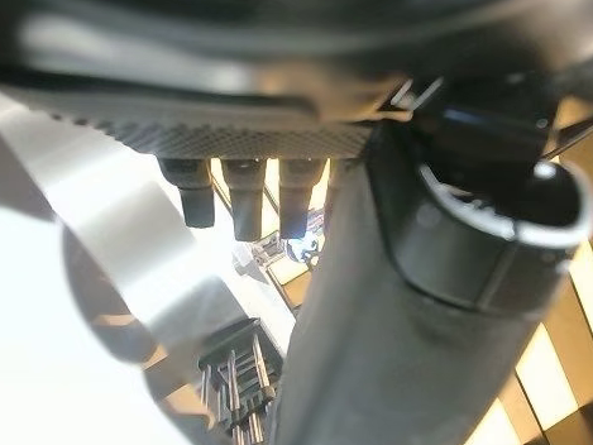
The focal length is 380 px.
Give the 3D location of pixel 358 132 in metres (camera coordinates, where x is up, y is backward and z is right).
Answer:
(0.014, -0.065, 0.010)

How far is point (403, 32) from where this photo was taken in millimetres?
44

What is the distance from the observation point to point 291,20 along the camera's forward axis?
4.4 centimetres

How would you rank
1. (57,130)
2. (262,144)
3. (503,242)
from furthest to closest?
(57,130), (262,144), (503,242)

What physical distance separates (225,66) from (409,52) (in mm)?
21

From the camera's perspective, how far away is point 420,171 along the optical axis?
44mm

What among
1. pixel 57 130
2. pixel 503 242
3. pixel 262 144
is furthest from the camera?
pixel 57 130

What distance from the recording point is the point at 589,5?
43mm

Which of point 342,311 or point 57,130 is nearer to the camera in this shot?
point 342,311

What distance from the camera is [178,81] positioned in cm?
5.2

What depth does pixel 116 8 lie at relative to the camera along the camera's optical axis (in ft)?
0.143

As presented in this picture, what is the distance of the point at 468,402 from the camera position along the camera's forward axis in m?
0.056

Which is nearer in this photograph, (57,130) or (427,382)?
(427,382)

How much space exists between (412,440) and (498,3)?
60 mm

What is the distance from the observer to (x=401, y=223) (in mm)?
43

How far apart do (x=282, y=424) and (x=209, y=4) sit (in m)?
0.067

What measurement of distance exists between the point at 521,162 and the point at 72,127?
7.79 inches

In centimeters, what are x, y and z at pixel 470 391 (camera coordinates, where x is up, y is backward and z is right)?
(-2.4, -5.4, 2.5)

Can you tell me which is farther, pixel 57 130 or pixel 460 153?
pixel 57 130

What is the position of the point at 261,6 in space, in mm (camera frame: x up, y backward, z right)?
(22, -43, -4)

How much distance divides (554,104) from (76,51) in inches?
2.28

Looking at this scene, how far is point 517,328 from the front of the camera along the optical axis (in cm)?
4.7
